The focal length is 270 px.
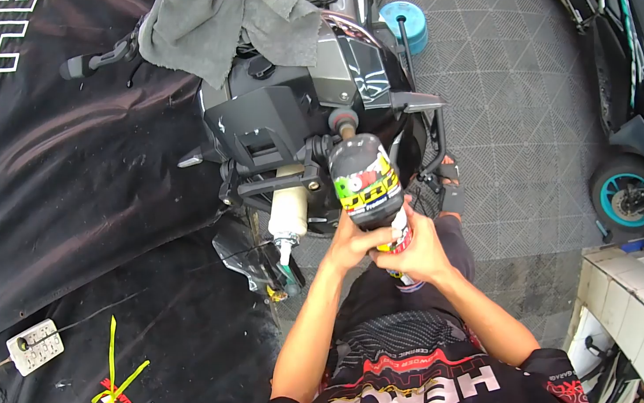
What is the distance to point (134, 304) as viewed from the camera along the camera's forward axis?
0.833m

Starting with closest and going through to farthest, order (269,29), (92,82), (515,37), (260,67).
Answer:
(269,29), (260,67), (92,82), (515,37)

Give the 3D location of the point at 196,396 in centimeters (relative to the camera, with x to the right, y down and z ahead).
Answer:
(-63.4, 94.7, 97.2)

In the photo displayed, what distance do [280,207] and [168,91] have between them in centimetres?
100.8

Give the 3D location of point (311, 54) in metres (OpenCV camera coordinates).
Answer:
(-0.017, -0.234, 0.385)

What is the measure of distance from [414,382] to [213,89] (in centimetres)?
57.5

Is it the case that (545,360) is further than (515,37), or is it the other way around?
(515,37)

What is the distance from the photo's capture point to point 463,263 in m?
0.594

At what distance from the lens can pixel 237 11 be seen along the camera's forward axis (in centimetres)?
33.6

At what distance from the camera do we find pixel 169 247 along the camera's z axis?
103.5cm

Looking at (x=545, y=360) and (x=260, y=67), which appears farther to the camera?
(x=260, y=67)

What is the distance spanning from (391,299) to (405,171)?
283mm

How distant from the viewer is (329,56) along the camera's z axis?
387mm

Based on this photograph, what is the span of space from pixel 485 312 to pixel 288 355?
30.6 centimetres

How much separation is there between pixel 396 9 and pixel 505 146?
872 millimetres

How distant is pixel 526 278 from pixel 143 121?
2.032 meters

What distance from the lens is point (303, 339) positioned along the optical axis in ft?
1.214

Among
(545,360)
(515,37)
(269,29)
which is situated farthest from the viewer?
(515,37)

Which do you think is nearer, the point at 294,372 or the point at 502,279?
the point at 294,372

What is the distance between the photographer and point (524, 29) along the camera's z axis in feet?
3.212

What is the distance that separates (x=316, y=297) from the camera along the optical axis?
37.7 centimetres

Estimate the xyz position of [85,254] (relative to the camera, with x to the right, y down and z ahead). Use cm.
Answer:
(-78.3, 15.4, 62.3)

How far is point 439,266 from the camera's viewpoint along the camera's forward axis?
1.168 ft
